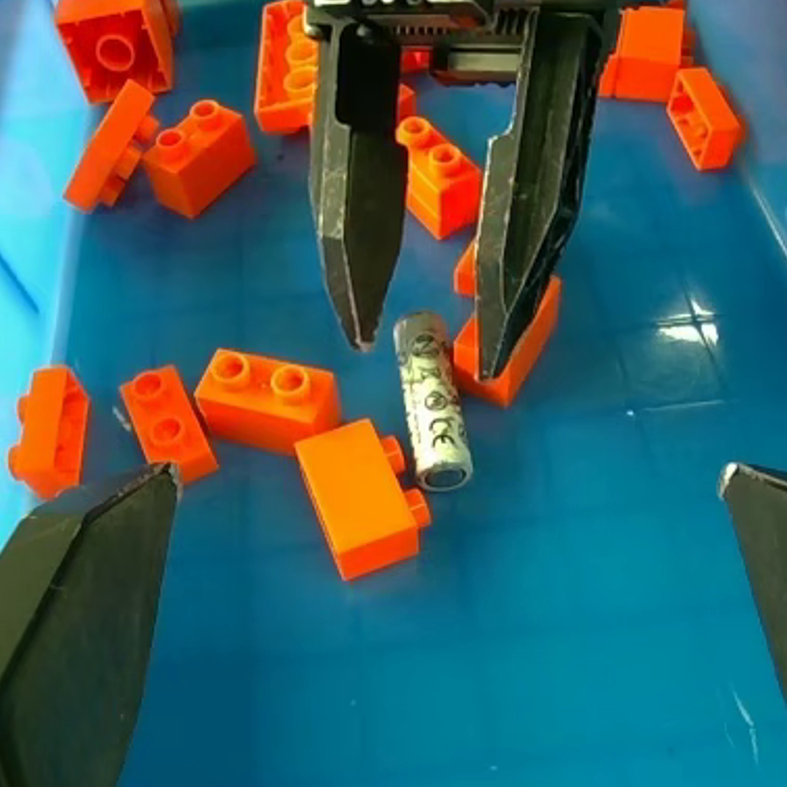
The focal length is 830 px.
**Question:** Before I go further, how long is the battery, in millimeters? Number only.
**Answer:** 46

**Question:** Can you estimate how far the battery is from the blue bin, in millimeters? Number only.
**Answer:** 68

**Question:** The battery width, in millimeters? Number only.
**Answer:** 14

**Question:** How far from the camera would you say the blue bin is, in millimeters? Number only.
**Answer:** 180

